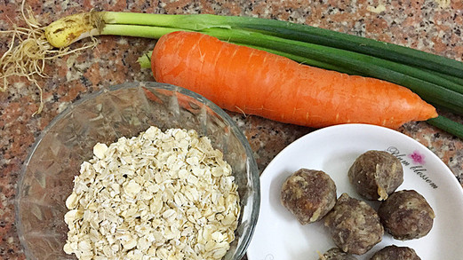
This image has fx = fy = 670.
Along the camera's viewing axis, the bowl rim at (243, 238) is 41.7 cm out.
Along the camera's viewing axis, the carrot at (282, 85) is 46.6 cm out.
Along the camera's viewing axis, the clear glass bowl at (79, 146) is 44.2 cm out.
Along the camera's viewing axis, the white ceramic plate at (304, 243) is 46.2 cm out.
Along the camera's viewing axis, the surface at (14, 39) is 48.5 cm out.
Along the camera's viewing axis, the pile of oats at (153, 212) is 41.5 cm out.
